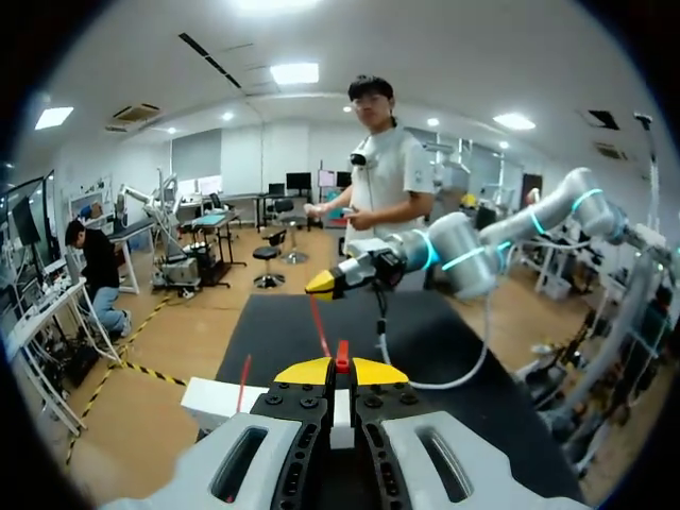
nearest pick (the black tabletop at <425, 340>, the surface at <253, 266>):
The black tabletop at <425, 340>.
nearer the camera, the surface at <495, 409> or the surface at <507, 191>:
The surface at <495, 409>.
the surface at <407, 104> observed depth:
3.09 metres.
